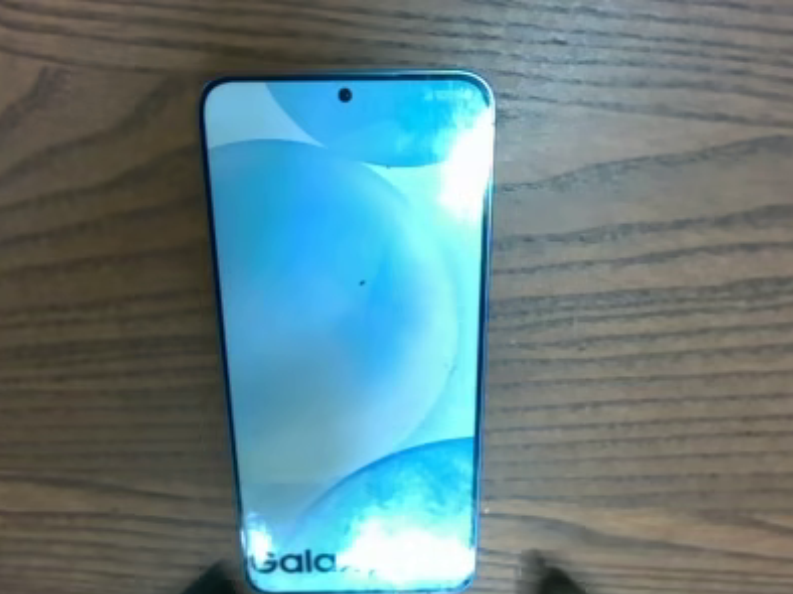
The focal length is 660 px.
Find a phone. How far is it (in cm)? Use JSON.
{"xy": [349, 154], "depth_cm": 16.6}
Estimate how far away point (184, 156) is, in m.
0.174
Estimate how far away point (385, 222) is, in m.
0.173
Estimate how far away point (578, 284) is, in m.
0.190
